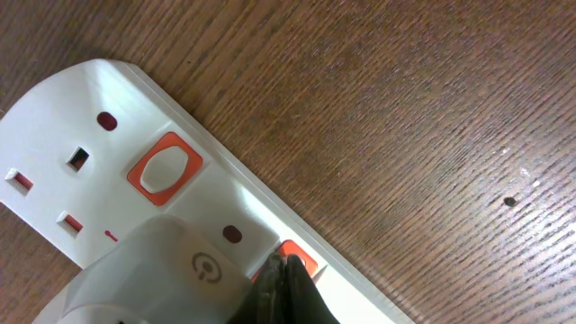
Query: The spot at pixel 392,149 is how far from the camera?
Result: Roughly 4.5 in.
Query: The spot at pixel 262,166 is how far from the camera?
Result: Roughly 4.7 in.
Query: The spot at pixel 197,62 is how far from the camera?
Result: Roughly 4.5 in.
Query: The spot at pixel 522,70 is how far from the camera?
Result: Roughly 4.1 in.
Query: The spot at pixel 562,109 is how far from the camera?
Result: Roughly 4.1 in.
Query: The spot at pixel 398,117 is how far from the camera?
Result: Roughly 4.4 in.
